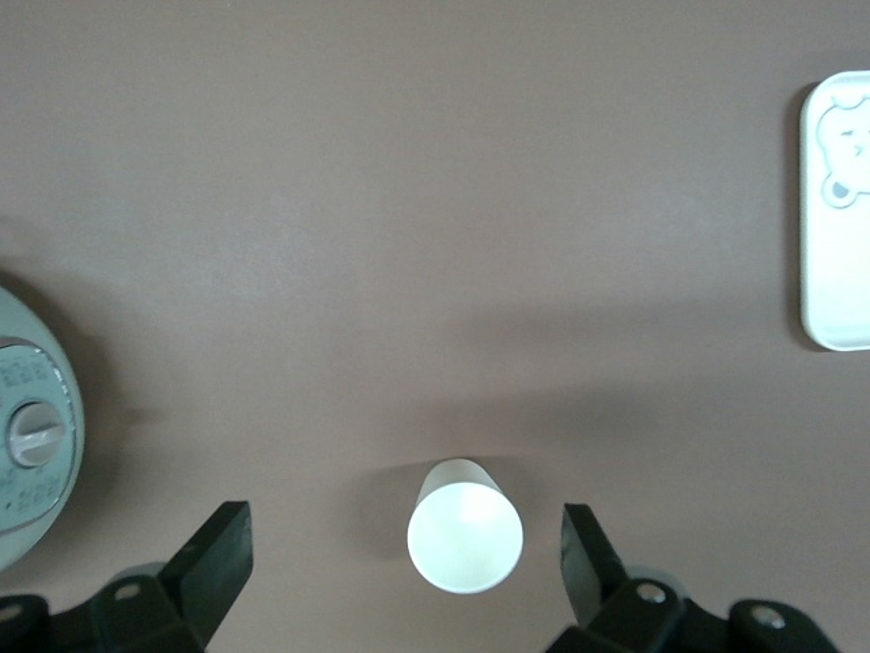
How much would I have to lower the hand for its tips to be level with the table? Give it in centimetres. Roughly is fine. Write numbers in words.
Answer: twenty-six centimetres
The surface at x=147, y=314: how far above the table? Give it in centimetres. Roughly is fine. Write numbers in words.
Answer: zero centimetres
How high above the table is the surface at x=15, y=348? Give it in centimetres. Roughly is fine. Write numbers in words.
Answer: seven centimetres
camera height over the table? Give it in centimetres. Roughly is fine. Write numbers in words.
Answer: forty-two centimetres
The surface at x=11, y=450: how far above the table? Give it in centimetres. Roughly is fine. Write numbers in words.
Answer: ten centimetres
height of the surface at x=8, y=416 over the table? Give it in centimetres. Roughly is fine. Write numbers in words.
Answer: ten centimetres
